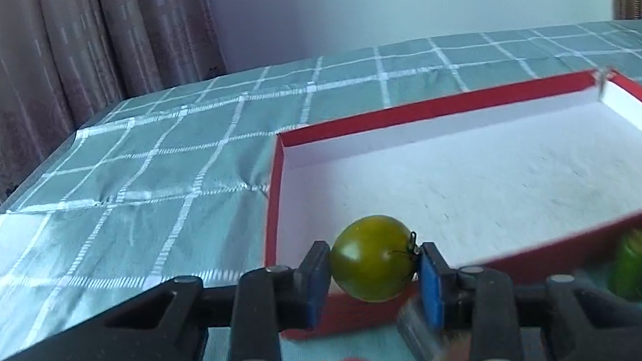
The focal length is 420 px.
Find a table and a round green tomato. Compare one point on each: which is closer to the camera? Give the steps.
Table: at (137, 175), depth ≈ 38.2 cm
Round green tomato: at (374, 257), depth ≈ 13.8 cm
Depths: 13.8 < 38.2
Closer: round green tomato
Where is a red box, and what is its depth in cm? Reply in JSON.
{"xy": [500, 181], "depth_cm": 28.9}
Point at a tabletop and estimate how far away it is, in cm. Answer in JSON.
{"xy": [165, 158], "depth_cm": 40.7}
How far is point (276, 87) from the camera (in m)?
0.519
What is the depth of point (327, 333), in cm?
19.6
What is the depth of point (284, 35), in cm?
124.3
